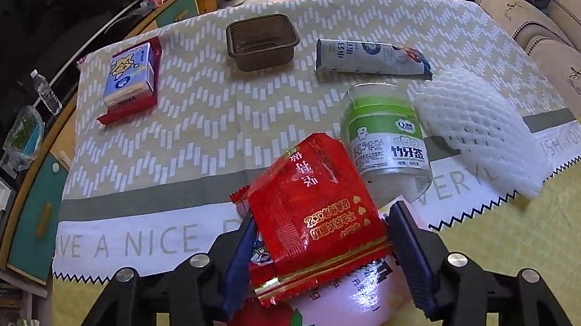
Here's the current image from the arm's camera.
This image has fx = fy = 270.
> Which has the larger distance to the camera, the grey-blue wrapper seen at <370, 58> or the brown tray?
the brown tray
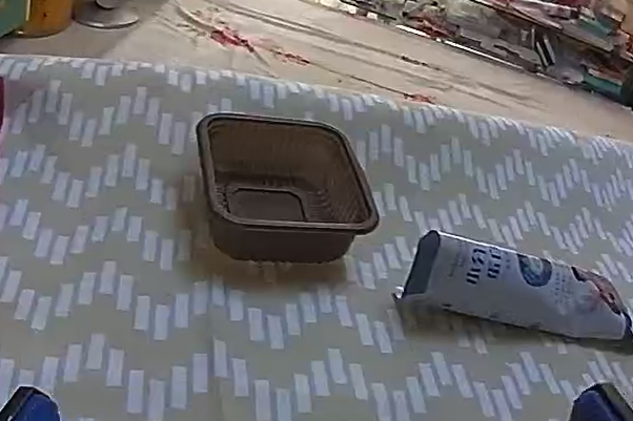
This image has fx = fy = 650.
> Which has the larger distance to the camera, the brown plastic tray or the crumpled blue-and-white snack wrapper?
the brown plastic tray
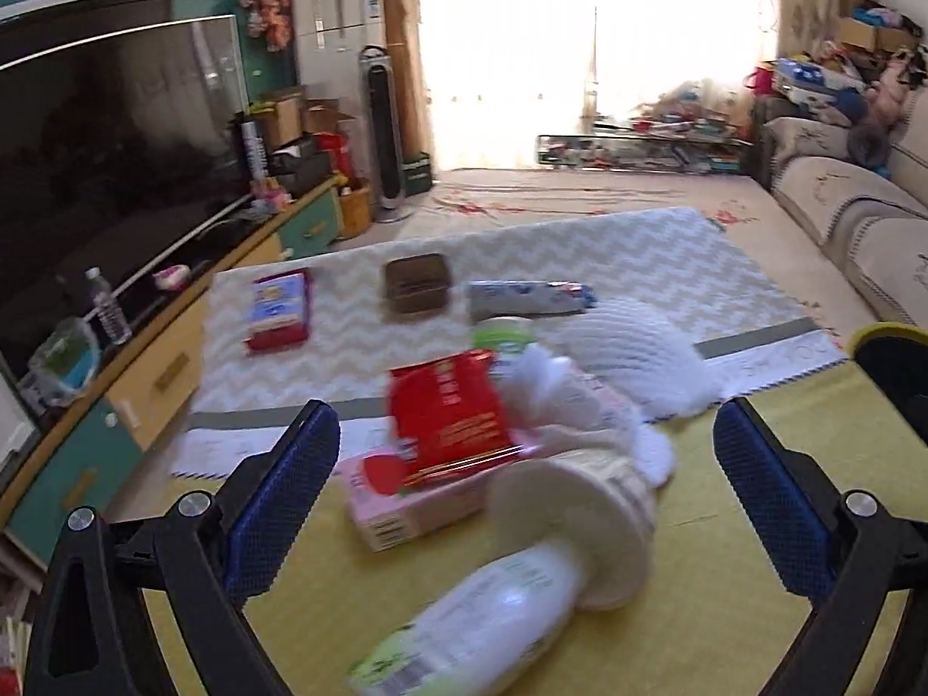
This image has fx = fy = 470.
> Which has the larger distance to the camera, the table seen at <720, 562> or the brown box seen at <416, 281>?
the brown box
